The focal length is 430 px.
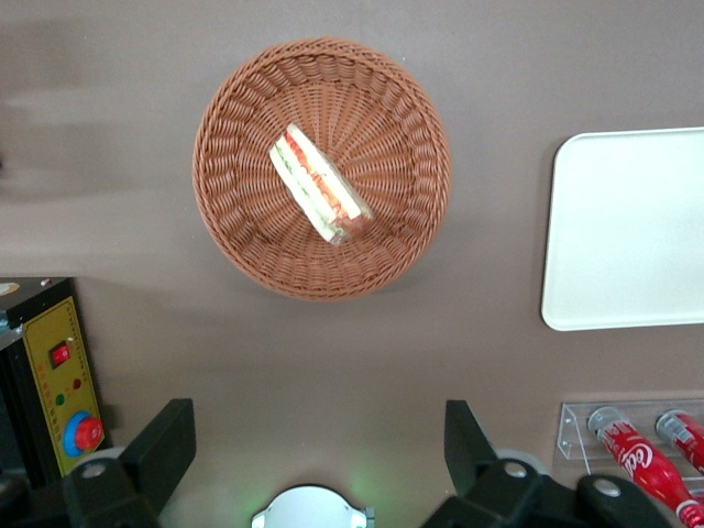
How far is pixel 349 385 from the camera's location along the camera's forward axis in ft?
2.08

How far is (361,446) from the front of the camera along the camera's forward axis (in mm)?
668

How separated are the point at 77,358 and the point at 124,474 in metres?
0.57

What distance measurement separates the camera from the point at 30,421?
0.49m

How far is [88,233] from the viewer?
0.56m

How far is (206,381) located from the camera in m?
0.63

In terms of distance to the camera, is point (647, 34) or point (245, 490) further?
point (245, 490)

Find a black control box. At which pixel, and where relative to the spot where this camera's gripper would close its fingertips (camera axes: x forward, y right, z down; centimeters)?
(55, 385), offset (36.7, -36.2, 9.2)

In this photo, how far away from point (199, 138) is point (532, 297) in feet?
1.56

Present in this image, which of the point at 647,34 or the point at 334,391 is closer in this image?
the point at 647,34

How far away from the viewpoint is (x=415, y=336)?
61.0 cm

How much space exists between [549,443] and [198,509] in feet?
1.91

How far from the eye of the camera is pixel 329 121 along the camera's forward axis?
50.5 centimetres

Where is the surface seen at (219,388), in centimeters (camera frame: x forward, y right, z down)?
(63.3, -20.2, 17.7)

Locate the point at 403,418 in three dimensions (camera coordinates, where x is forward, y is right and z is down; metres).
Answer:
(0.653, 0.074, 0.228)

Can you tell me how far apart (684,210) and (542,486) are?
2.009ft

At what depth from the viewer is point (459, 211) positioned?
0.56 m

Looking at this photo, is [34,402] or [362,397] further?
[362,397]
